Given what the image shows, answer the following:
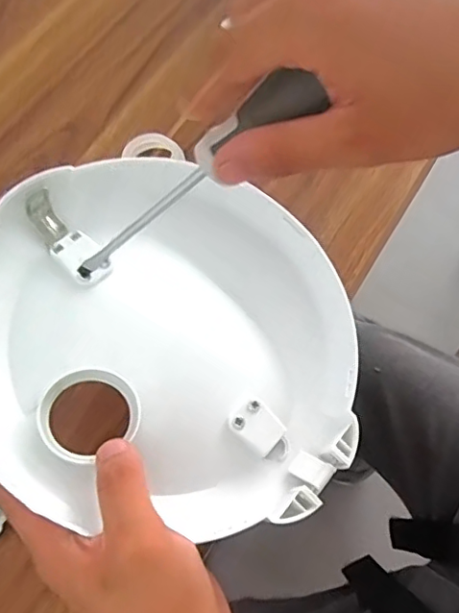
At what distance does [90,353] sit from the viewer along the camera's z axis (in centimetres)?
30.2

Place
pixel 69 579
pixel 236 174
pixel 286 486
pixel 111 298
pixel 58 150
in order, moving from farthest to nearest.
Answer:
pixel 58 150 → pixel 111 298 → pixel 286 486 → pixel 69 579 → pixel 236 174

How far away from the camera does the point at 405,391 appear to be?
50.0cm

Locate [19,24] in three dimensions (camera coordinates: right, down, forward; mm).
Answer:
(-177, -242, 511)

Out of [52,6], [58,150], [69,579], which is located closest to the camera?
[69,579]

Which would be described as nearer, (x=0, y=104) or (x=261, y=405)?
(x=261, y=405)

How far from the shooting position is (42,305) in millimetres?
302

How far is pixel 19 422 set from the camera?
278mm

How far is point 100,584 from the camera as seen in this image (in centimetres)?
22.9

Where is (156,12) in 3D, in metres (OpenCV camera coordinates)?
(-0.059, -0.254, 0.499)

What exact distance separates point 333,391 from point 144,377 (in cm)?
10.9

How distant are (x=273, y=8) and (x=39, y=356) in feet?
0.662

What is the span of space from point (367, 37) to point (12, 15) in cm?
44.6

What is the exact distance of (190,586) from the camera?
23.4 cm

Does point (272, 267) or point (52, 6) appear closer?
point (272, 267)

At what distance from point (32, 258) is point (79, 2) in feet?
1.063

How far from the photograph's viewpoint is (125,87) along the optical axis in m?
0.458

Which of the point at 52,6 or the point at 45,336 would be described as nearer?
the point at 45,336

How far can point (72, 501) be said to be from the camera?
0.267m

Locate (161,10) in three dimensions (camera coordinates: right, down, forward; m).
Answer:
(-0.054, -0.256, 0.500)

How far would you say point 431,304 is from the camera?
105.9cm

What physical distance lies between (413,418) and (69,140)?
378 millimetres

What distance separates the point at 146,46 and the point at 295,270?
262 millimetres
